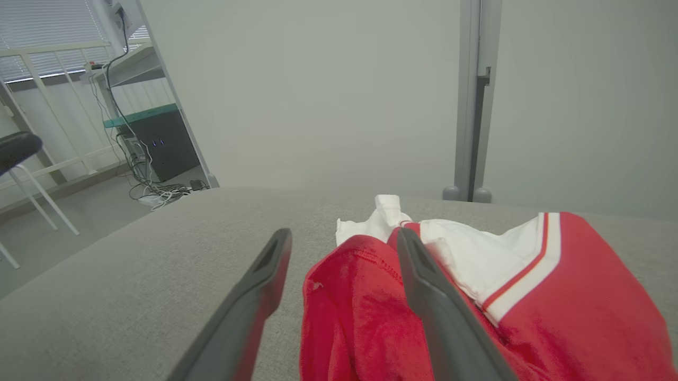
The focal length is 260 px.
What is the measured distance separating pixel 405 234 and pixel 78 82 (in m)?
3.18

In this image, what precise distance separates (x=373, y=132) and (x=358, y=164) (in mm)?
104

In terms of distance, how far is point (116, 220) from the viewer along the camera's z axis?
1478 millimetres

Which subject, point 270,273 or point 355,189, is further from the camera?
point 355,189

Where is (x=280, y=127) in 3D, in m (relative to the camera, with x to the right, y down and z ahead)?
(-0.181, -0.263, 0.810)

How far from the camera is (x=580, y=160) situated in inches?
19.59

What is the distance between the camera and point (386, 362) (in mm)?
136

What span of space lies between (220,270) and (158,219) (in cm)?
26.8

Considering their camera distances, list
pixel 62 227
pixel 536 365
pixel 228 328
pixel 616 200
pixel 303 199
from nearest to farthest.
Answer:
1. pixel 228 328
2. pixel 536 365
3. pixel 303 199
4. pixel 616 200
5. pixel 62 227

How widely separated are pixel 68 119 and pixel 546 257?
3169 millimetres

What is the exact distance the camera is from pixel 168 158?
196.8cm

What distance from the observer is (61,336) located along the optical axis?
0.24 meters

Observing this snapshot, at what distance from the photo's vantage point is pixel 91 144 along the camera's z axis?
87.87 inches

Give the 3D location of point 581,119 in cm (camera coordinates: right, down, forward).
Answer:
(44.8, -17.1, 46.5)

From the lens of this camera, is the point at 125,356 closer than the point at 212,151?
Yes

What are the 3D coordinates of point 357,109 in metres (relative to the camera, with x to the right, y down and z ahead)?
(0.048, -0.264, 0.667)

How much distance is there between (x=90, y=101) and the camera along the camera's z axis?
217.9 centimetres

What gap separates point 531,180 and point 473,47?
303mm

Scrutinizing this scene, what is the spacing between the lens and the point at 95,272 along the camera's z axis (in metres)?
0.34

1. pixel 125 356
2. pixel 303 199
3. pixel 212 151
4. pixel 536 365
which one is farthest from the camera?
pixel 212 151

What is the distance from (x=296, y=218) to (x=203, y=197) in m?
0.27

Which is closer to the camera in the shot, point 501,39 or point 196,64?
point 501,39

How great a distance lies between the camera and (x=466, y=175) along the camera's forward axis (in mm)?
629
